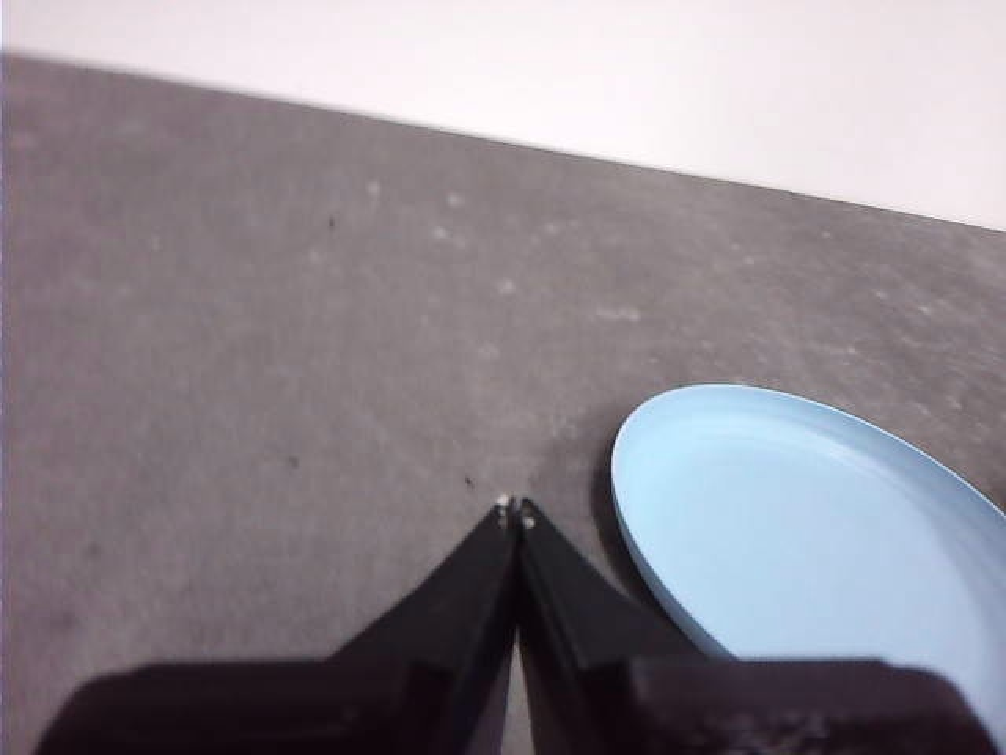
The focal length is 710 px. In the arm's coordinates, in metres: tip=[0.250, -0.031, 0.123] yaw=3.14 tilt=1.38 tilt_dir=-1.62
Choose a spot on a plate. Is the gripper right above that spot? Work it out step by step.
Plate: pixel (818, 543)
Going straight down, the gripper lands: below the image
Offset right in the image ≈ 0.167 m
Offset up in the image ≈ 0.140 m
Image right, in the arm's axes = (cos(yaw), sin(yaw)) = (cos(3.14), sin(3.14)) = (-1.000, 0.002)
Image up, in the arm's axes = (-sin(yaw), cos(yaw)) = (-0.002, -1.000)
Move = offset right · image right + offset up · image up = 0.167 · (-1.000, 0.002) + 0.140 · (-0.002, -1.000) = (-0.167, -0.140) m
Target = tip + move = (0.250, -0.031) + (-0.167, -0.140) = (0.083, -0.171) m
Distance to move = √((-0.167)² + (-0.140)²) = 0.218 m
Lined up (within 0.02 m)? 0.218 ≥ 0.02, so no
